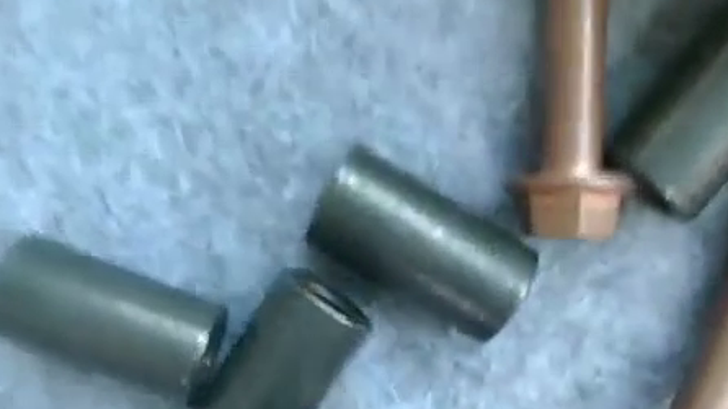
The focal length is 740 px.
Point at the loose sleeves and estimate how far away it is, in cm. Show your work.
Pixel: (421, 243)
Edges: (324, 189), (519, 301)
Size in pixels = sqrt((519 - 324)^2 + (301 - 189)^2) = 225 px
True size: about 3.5 cm
Depth = focal length * true size / size in pixels = 740 * 3.5 / 225 = 11.5 cm
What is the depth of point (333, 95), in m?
0.13
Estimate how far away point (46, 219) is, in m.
0.13
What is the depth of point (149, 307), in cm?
12.2
